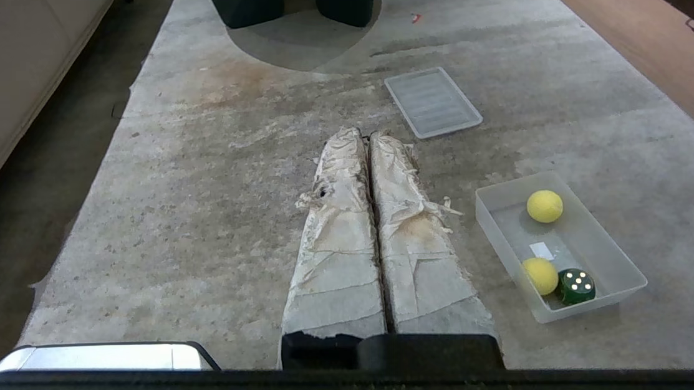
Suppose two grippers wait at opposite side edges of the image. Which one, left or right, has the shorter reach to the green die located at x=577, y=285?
Right.

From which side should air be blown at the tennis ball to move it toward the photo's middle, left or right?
Right.

